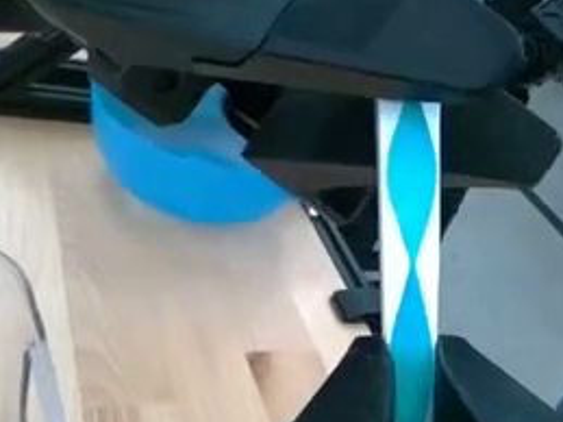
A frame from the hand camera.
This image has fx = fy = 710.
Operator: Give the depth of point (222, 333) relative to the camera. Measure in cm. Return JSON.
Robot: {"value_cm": 41.6}
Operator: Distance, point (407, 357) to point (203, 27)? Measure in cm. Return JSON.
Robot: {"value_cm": 6.3}
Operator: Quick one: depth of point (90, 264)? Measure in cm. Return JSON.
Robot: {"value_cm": 43.5}
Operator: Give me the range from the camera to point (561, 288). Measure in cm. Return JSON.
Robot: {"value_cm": 211.5}
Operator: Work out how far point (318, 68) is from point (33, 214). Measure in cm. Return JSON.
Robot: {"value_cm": 38.2}
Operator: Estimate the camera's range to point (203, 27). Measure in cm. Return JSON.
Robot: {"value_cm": 11.9}
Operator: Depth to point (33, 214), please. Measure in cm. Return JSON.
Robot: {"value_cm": 45.9}
